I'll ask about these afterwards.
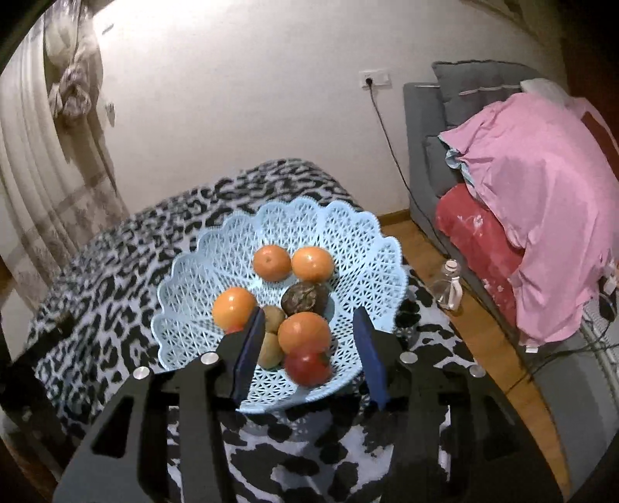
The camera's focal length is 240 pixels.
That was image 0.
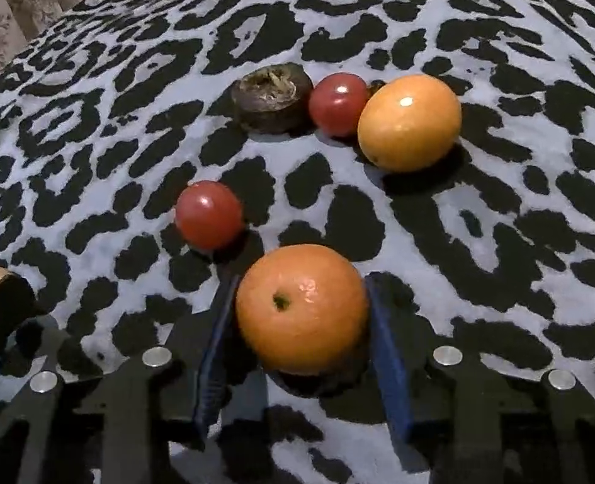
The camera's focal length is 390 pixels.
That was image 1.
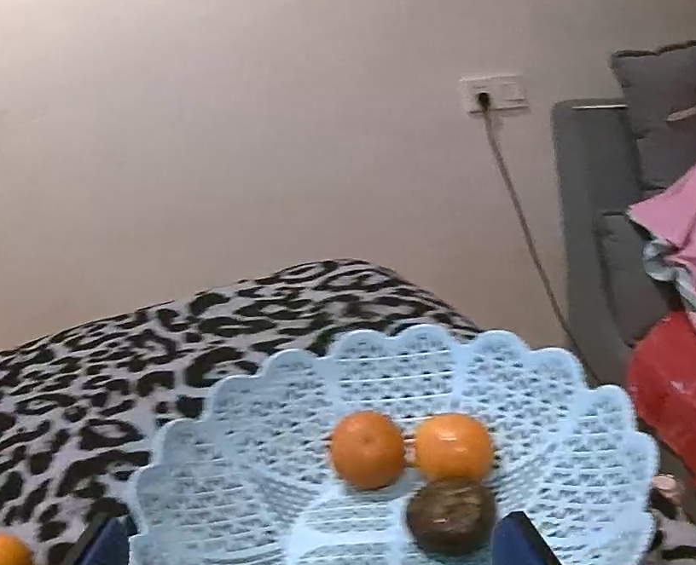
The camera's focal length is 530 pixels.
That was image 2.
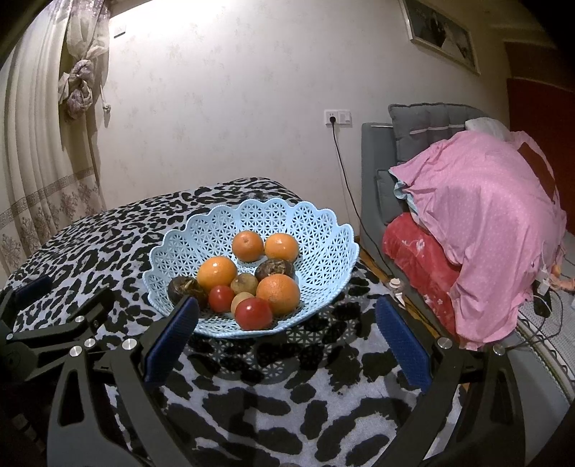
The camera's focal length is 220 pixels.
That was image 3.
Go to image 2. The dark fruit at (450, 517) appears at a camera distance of 19 cm.
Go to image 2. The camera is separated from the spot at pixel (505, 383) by 26 cm.
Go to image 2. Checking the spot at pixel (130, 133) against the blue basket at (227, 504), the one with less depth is the blue basket at (227, 504).
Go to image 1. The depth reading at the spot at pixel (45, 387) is 7 cm.
